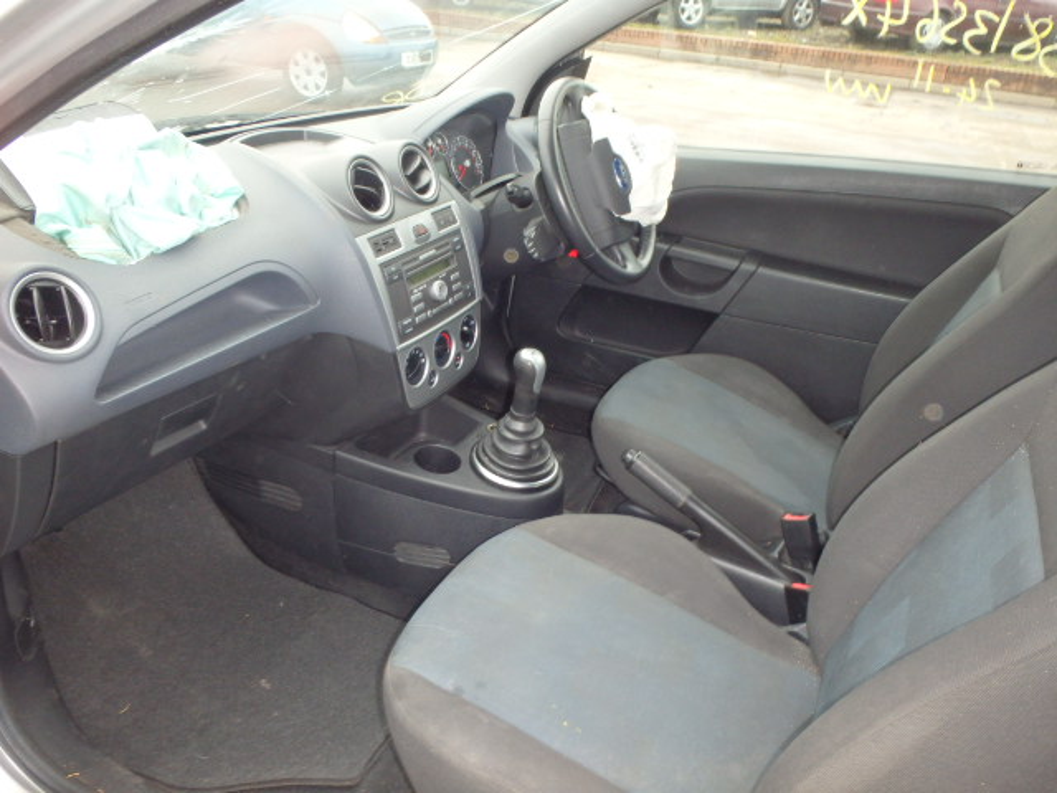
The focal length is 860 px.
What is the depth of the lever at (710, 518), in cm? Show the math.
Edges: (623, 454), (789, 582)
True size ≈ 30.3 cm
Size in the image = √((789 - 623)² + (582 - 454)²) = 210 px
Distance = focal length · true size / size in the image = 860 · 30.3 / 210 = 124.1 cm
